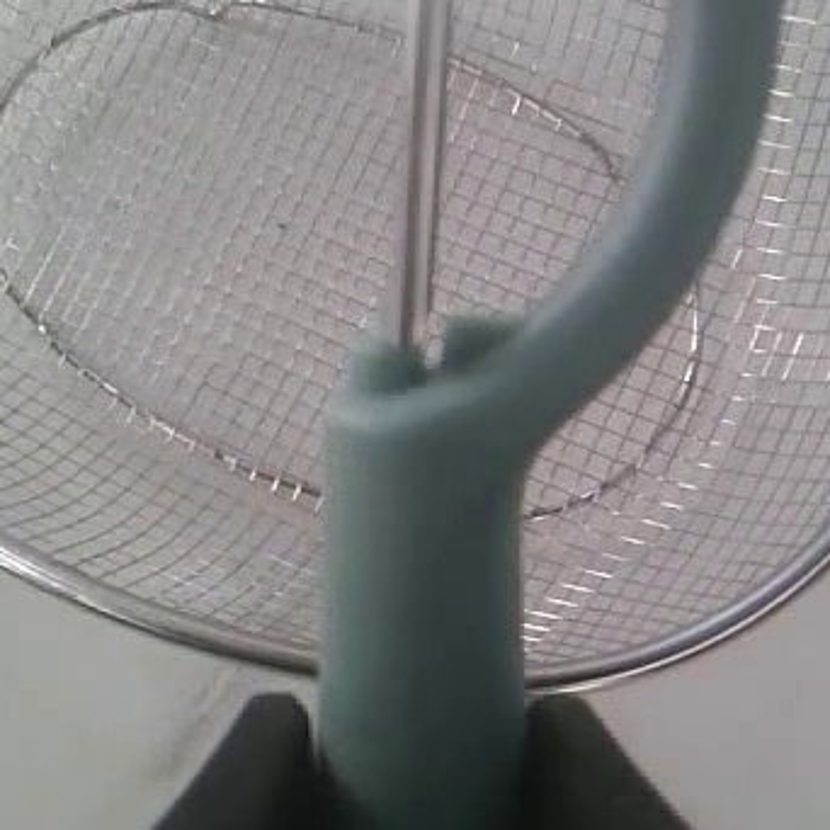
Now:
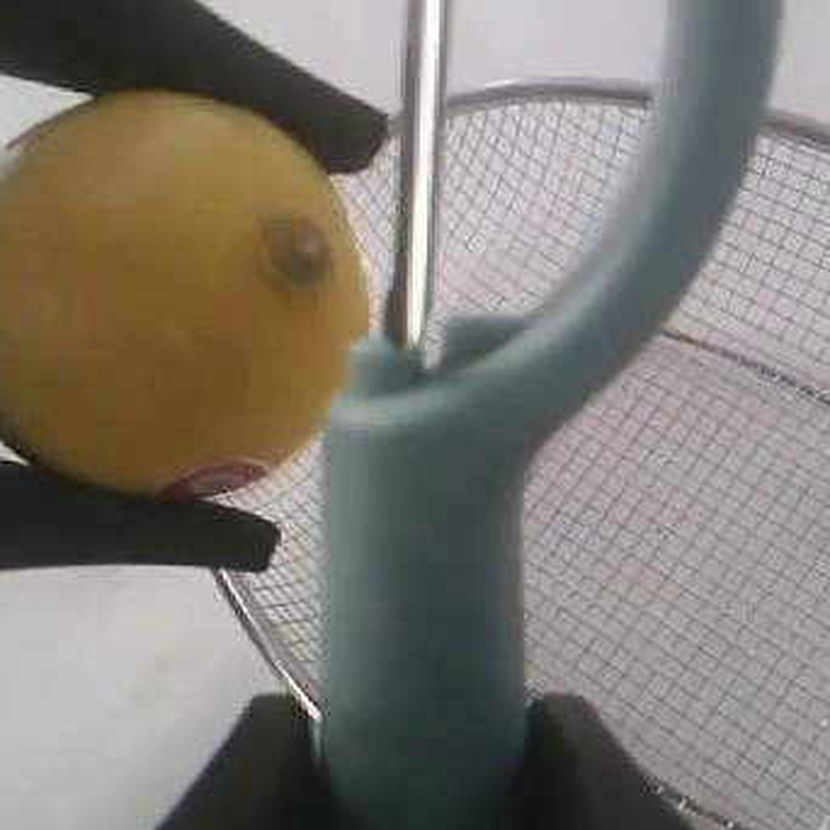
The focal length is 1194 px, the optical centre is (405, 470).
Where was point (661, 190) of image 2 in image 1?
moved
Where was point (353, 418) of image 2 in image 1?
moved
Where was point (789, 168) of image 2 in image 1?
out of view
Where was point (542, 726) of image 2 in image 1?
on the gripper
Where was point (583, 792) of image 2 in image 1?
on the gripper
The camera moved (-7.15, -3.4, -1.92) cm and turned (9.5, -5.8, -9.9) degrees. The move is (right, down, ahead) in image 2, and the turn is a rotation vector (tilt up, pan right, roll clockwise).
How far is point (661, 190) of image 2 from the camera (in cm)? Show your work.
In image 1: it moved, so can't triangulate
Depth ≈ 10.1 cm
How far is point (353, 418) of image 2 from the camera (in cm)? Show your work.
In image 1: it moved, so can't triangulate
Depth ≈ 10.4 cm
